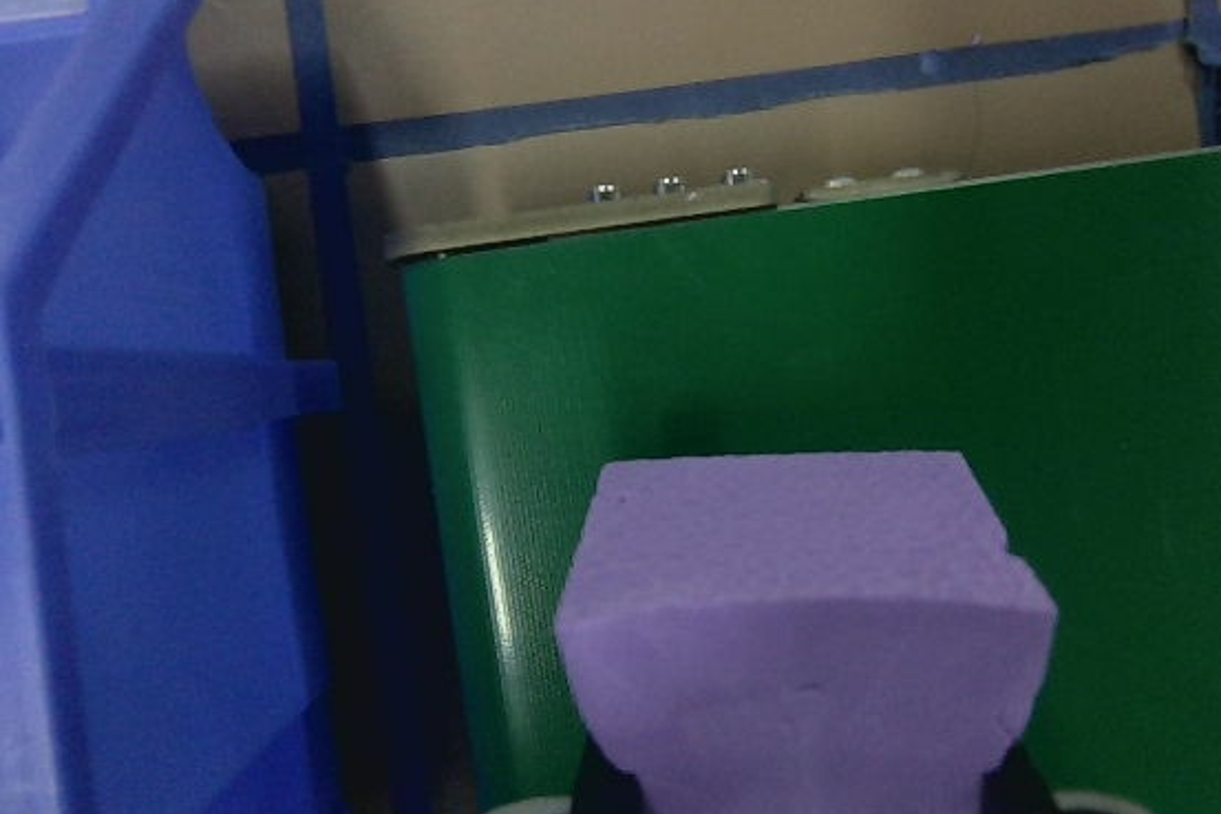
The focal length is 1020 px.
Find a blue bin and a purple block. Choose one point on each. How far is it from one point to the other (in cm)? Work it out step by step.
Blue bin: at (164, 689), depth ≈ 17.4 cm
Purple block: at (807, 638), depth ≈ 12.9 cm
Difference in the image plane ≈ 10.7 cm
Depth difference = 17.4 − 12.9 = 4.5 cm
Straight-line distance = √(difference in the image plane² + depth difference²) = √(10.7² + 4.5²) = 11.6 cm
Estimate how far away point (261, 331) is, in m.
0.248
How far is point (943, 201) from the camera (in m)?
0.207
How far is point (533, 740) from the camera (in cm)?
20.8
